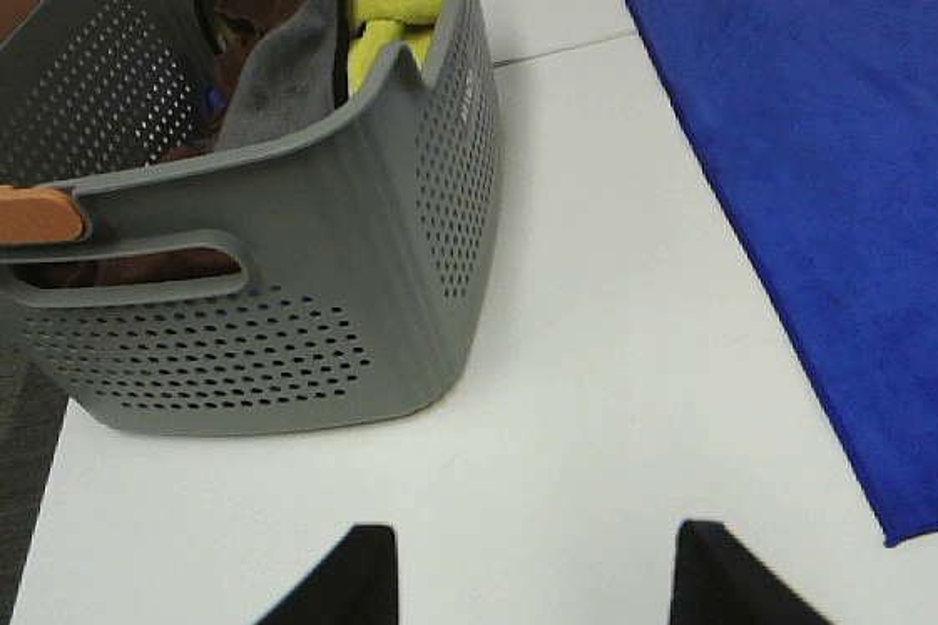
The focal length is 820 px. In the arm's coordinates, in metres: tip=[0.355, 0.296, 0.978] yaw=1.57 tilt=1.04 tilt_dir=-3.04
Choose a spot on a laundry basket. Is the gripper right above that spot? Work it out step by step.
Laundry basket: at (358, 221)
Where the gripper would land: below the picture
Error right in the picture ≈ -0.093 m
Error up in the picture ≈ 0.222 m
Picture right, in the arm's axes = (cos(yaw), sin(yaw)) = (cos(1.57), sin(1.57)) = (0.001, 1.000)
Picture up, in the arm's axes = (-sin(yaw), cos(yaw)) = (-1.000, 0.001)
Move = error right × picture right + error up × picture up = -0.093 × (0.001, 1.000) + 0.222 × (-1.000, 0.001) = (-0.222, -0.093) m
Goal = tip + move = (0.355, 0.296) + (-0.222, -0.093) = (0.133, 0.203) m
Distance to move = √((-0.222)² + (-0.093)²) = 0.241 m
Lined up (within 0.02 m)? 0.241 ≥ 0.02, so no
